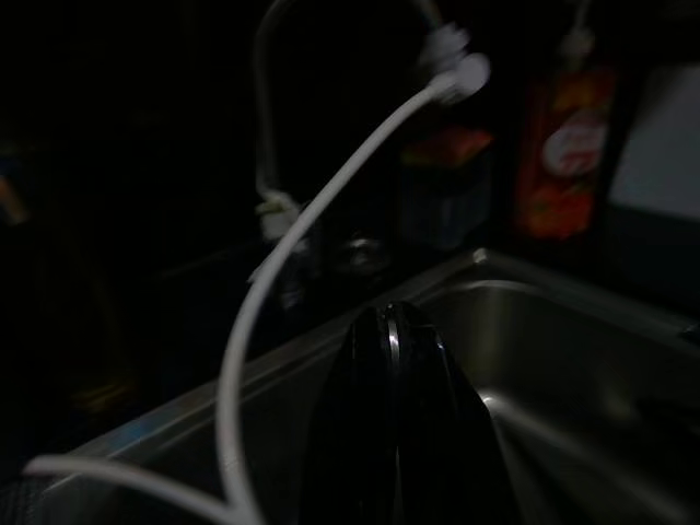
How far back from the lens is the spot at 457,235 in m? 0.579 metres
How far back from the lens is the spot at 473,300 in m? 0.563 metres
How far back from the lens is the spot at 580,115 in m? 0.501 metres
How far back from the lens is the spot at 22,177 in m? 0.278 metres
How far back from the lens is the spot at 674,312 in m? 0.446 metres
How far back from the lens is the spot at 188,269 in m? 0.463 metres
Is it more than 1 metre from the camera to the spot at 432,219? No
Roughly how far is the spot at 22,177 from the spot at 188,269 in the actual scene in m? 0.198 metres
